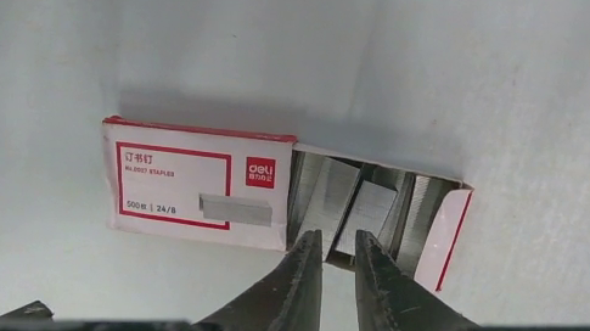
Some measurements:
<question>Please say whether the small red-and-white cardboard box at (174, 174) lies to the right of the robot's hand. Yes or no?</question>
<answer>no</answer>
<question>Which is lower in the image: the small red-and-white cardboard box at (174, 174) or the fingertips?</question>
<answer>the fingertips</answer>
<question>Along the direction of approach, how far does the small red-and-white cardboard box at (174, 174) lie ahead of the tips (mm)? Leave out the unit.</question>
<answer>26</answer>
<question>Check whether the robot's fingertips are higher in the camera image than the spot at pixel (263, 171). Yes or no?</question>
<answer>no</answer>
